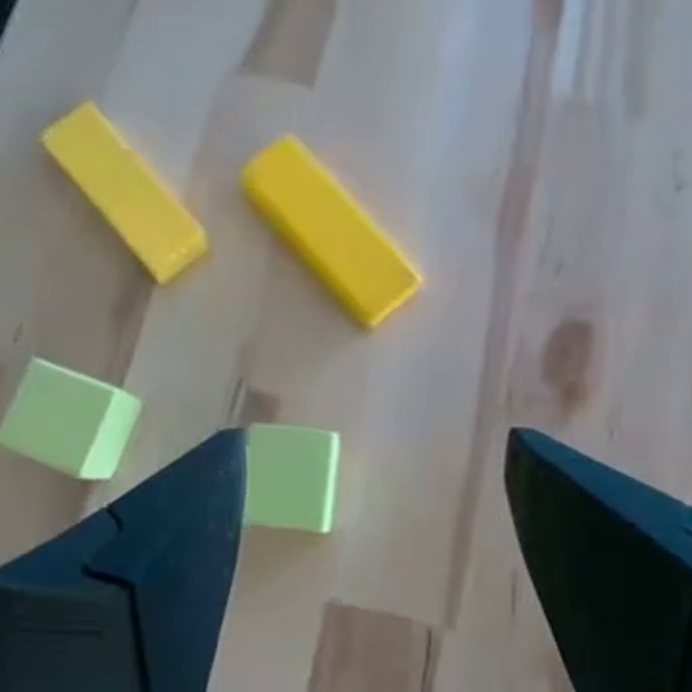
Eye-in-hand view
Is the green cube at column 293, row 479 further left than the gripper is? yes
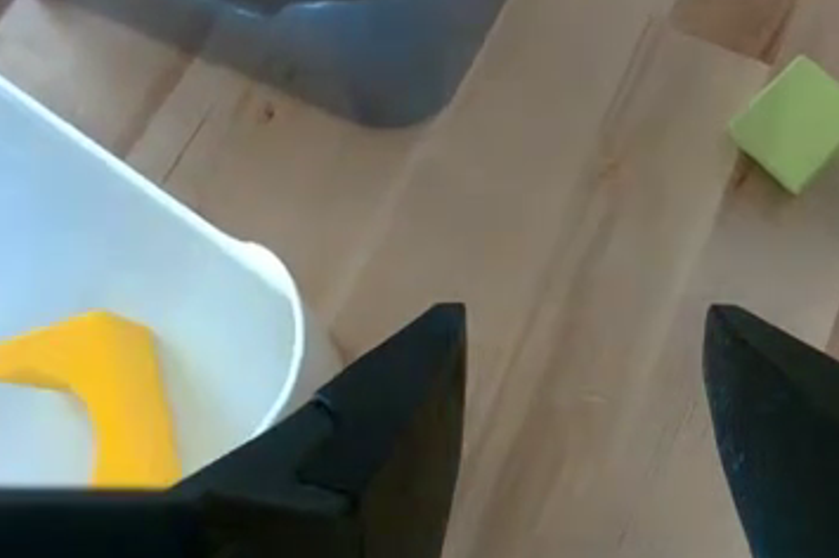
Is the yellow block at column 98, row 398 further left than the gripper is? yes
